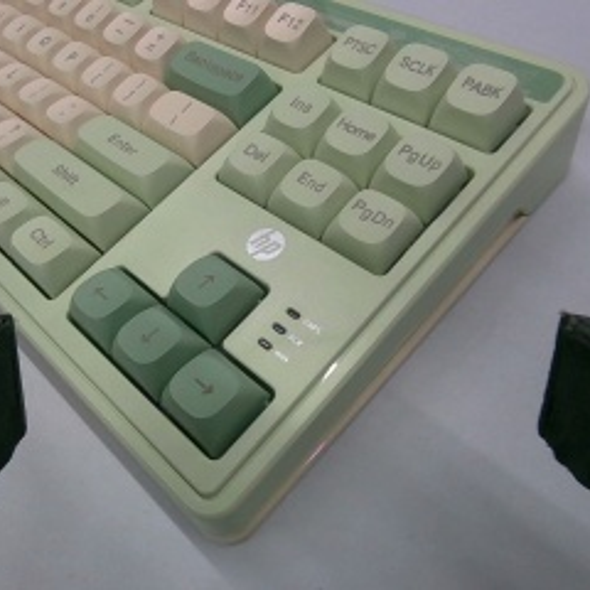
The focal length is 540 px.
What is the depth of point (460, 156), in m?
0.14
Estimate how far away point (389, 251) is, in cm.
12.5
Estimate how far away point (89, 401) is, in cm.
12.6
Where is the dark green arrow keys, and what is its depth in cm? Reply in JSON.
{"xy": [173, 338], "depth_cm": 12.2}
